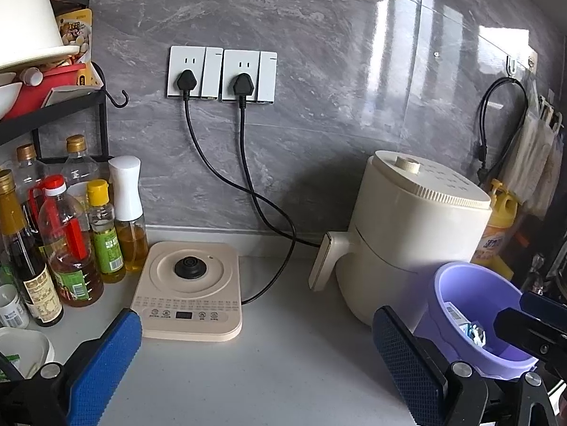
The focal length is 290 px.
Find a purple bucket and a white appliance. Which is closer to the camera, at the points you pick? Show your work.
Purple bucket: at (474, 289), depth ≈ 34.6 cm
White appliance: at (188, 287), depth ≈ 45.9 cm
Depths: 34.6 < 45.9
Answer: purple bucket
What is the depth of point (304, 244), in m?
0.588
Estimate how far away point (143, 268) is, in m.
0.484
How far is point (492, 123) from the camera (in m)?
0.474
